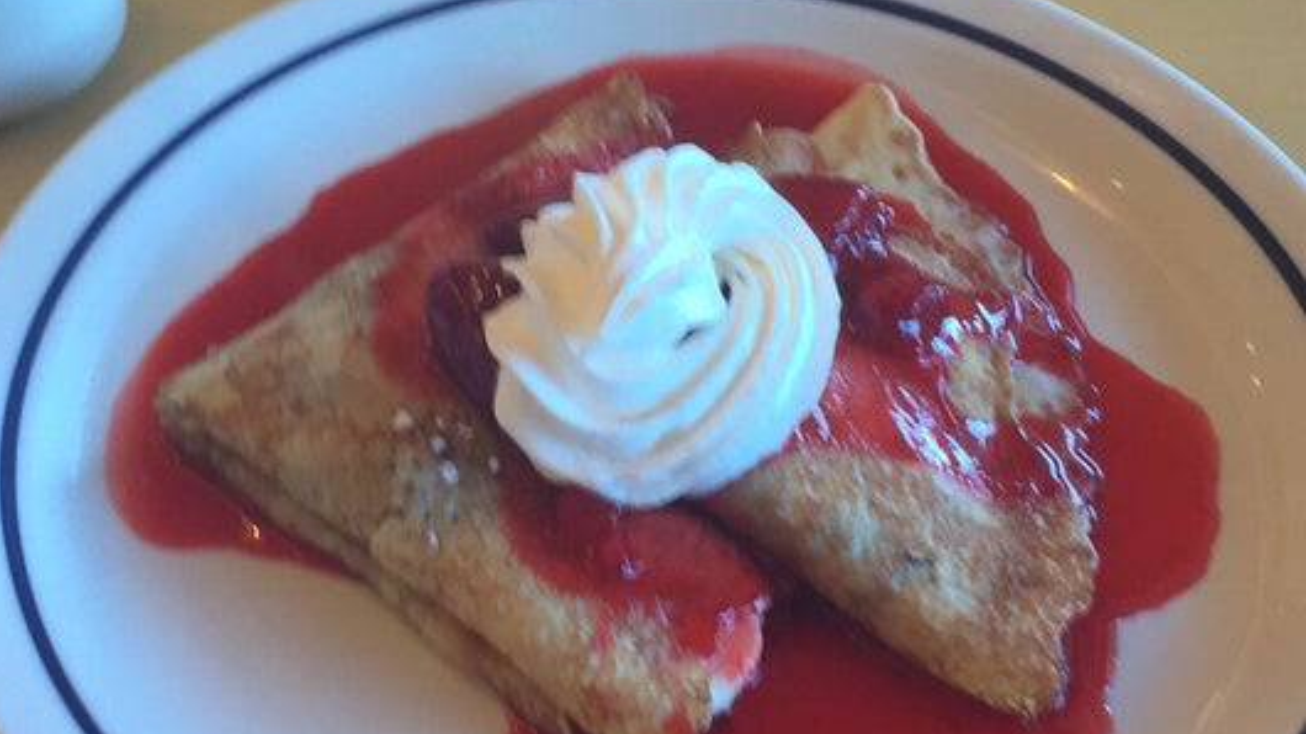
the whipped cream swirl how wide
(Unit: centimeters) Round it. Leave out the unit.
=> 6
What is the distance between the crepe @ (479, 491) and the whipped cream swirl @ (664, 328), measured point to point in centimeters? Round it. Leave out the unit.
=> 5
